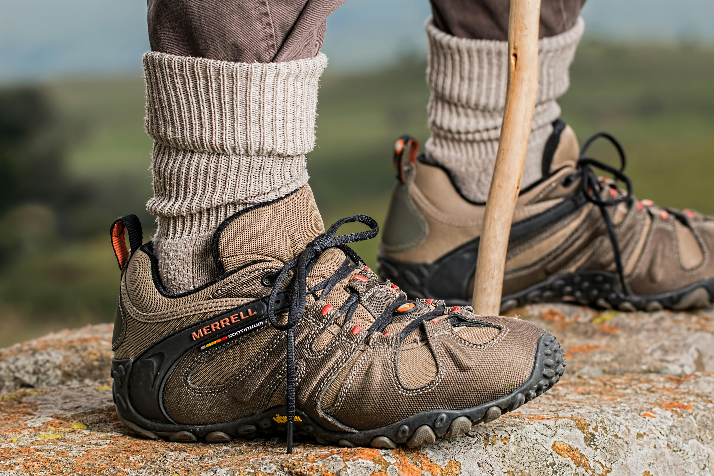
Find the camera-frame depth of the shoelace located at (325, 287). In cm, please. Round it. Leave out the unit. 67
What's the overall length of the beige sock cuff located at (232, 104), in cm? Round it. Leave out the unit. 11
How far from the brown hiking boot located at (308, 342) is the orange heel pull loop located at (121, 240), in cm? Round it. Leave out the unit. 17
